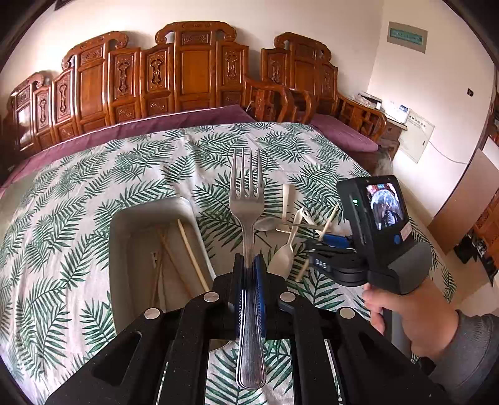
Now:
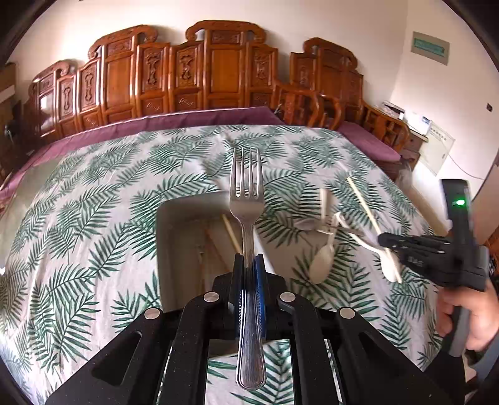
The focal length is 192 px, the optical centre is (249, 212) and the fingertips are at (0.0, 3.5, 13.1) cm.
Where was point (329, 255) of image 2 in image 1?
[288, 255]
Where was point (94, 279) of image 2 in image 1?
[65, 290]
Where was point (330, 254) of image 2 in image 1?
[289, 254]
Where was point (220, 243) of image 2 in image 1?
[173, 249]
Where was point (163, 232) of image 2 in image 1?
[120, 241]
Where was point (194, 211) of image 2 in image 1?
[149, 218]
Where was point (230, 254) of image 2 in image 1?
[183, 260]
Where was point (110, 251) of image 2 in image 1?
[77, 263]
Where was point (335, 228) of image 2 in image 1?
[296, 225]
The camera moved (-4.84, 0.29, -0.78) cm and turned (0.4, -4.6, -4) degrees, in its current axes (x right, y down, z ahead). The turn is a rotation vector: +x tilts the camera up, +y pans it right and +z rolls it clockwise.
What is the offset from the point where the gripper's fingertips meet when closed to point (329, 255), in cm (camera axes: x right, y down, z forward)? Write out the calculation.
Same point in image 1: (288, 255)
Lens distortion: too large to triangulate
Estimated depth ≈ 26.3 cm
Right of the camera ≈ 12.0 cm
Down from the camera ≈ 6.4 cm
From the fingertips = (right, down, depth) − fingertips = (12.0, 6.4, 26.3) − (0.0, 3.5, 13.1) = (12.0, 2.9, 13.2) cm
Between the fingers? no
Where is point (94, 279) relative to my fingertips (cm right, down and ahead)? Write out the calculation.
Same point in image 1: (65, 290)
Lens distortion: too large to triangulate
Estimated depth ≈ 20.0 cm
Right of the camera ≈ -22.8 cm
Down from the camera ≈ 9.9 cm
From the fingertips = (right, down, depth) − fingertips = (-22.8, 9.9, 20.0) − (0.0, 3.5, 13.1) = (-22.8, 6.4, 6.9) cm
Between the fingers? no
